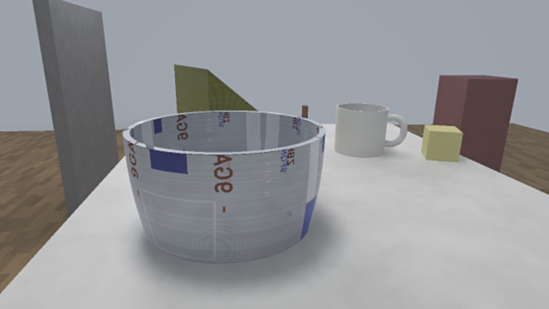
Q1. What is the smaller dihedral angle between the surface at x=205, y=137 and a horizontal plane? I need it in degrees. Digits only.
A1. 87

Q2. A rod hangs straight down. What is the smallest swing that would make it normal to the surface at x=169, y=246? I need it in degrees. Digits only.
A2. 78

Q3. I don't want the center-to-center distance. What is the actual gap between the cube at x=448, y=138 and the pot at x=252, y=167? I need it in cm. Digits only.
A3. 24.2

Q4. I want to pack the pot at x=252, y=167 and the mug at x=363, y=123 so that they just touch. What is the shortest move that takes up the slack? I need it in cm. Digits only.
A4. 17.1

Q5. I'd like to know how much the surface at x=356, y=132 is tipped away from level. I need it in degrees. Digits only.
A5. 90

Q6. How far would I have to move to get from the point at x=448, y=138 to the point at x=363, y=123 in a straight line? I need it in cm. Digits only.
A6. 12.1

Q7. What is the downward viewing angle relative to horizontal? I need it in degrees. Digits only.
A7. 17

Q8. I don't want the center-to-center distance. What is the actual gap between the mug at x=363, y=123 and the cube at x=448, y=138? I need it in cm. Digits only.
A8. 2.9

